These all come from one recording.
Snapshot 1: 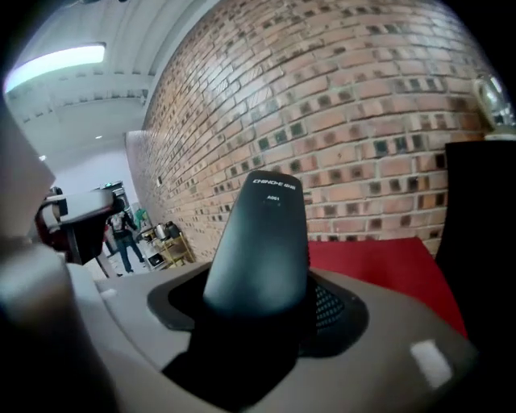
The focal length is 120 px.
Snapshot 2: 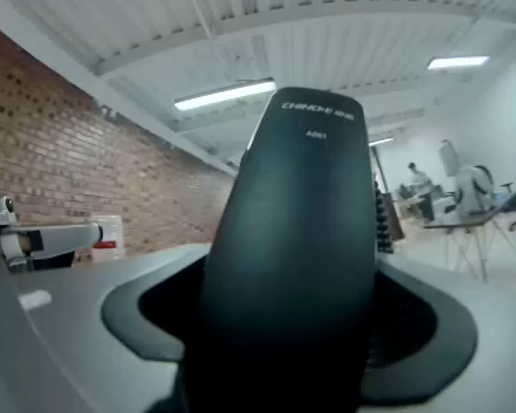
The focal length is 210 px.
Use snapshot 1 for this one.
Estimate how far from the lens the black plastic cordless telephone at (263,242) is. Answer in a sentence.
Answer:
The black plastic cordless telephone at (263,242) is at a depth of 94 millimeters.
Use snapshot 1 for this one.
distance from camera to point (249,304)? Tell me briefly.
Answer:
Along the camera's viewing axis, point (249,304) is 70 millimeters out.
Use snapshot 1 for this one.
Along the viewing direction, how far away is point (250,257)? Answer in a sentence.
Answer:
Seen from the camera, point (250,257) lies at a depth of 87 millimeters.
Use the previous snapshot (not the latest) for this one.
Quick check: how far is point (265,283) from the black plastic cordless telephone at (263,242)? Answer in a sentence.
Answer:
The black plastic cordless telephone at (263,242) lies at a distance from point (265,283) of about 30 millimeters.
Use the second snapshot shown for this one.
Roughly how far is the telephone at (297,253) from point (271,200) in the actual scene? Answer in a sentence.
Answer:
The real-world distance between the telephone at (297,253) and point (271,200) is approximately 23 millimeters.
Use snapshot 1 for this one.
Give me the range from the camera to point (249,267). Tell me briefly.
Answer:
Point (249,267) has a depth from the camera of 84 millimeters.
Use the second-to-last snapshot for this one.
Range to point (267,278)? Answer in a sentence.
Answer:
The estimated depth of point (267,278) from the camera is 81 millimeters.
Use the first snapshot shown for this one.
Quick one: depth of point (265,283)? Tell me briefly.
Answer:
Measured from the camera, point (265,283) is 79 millimeters away.
